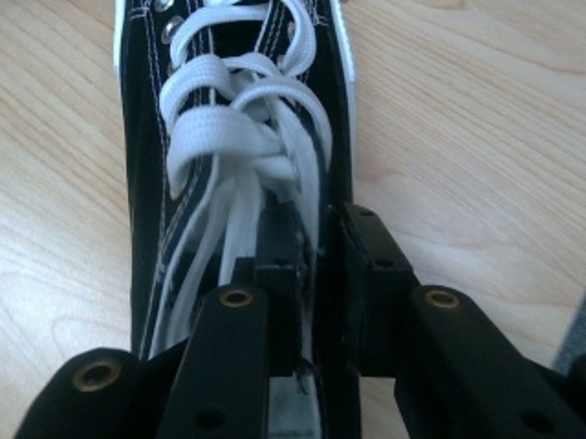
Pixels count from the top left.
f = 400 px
**Please tell me the depth of the point at column 557, row 128 as seen from the camera.
A: 11.5cm
B: 18.7cm
C: 30.4cm**
B

**What's the depth of the point at column 546, row 128 in this frame?
A: 38.7cm
B: 26.8cm
C: 18.6cm**
C

**I want to know how far the point at column 553, row 218 is from the camera.
A: 17.6cm
B: 37.5cm
C: 79.6cm
D: 8.3cm**
A

